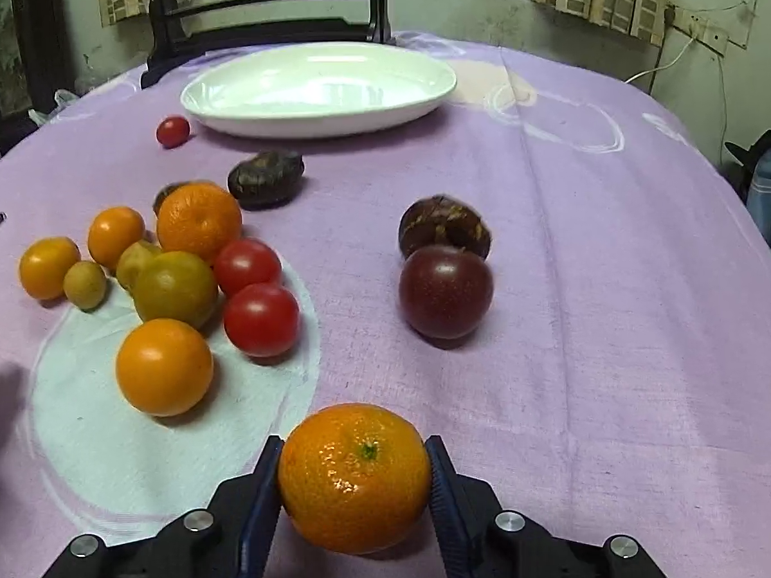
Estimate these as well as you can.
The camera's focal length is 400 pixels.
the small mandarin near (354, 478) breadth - 4.0 centimeters
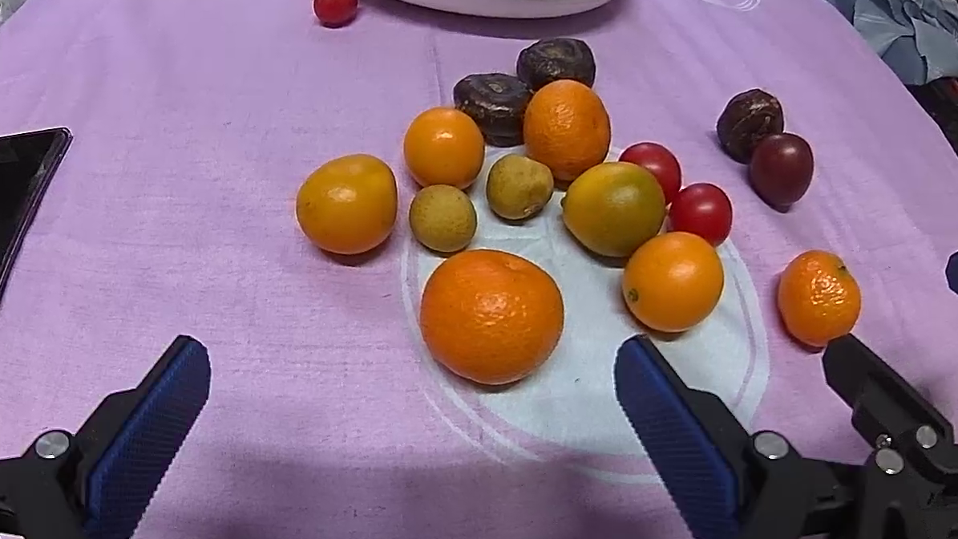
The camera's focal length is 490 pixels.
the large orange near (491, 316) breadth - 4.5 centimeters
